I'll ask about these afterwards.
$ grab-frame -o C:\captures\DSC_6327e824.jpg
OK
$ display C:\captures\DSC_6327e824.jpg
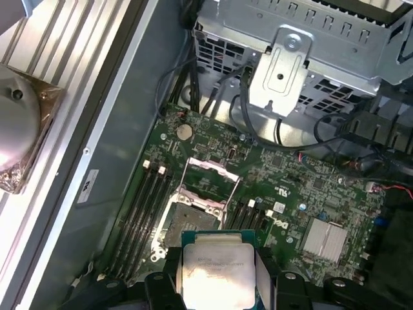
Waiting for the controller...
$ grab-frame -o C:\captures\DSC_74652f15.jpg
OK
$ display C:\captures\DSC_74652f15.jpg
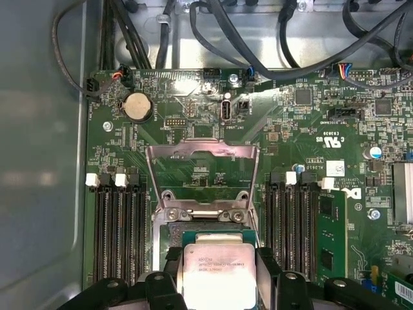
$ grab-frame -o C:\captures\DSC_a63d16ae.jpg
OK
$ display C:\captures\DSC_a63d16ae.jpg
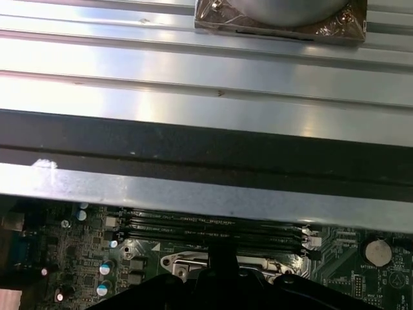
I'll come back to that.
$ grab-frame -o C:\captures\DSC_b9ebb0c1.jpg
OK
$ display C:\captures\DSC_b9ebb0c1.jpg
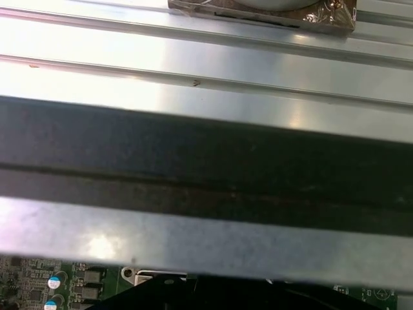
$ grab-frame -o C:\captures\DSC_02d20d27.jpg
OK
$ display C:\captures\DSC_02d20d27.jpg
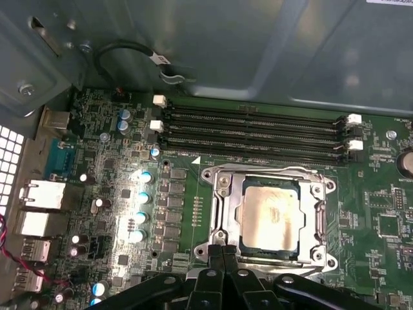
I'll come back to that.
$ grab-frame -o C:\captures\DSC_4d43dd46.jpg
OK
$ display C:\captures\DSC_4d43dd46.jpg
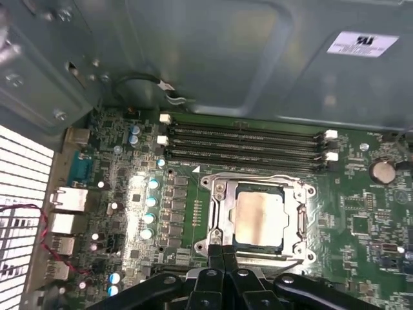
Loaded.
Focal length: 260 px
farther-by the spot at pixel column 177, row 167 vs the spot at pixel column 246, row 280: 12 cm
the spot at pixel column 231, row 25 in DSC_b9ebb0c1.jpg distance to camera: 22 cm
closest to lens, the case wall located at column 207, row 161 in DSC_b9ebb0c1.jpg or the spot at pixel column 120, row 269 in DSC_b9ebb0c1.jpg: The case wall located at column 207, row 161 in DSC_b9ebb0c1.jpg
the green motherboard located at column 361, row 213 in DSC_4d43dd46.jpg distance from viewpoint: 23 cm
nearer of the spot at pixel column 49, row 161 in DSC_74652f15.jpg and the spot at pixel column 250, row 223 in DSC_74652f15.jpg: The spot at pixel column 49, row 161 in DSC_74652f15.jpg
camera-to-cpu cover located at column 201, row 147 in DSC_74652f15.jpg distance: 19 cm
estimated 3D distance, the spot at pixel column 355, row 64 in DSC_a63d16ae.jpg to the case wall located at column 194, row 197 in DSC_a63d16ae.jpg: 26 cm
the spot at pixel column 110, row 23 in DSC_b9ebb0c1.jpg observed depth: 21 cm
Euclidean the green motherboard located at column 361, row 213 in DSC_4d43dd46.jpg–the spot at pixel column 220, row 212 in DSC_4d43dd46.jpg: 13 cm
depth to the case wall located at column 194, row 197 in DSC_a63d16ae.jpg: 5 cm
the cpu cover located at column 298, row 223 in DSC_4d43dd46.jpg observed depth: 22 cm
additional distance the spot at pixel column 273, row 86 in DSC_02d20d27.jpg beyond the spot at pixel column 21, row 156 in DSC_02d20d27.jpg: 3 cm
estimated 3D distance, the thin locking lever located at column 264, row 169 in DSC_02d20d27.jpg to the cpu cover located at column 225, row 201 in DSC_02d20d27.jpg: 4 cm
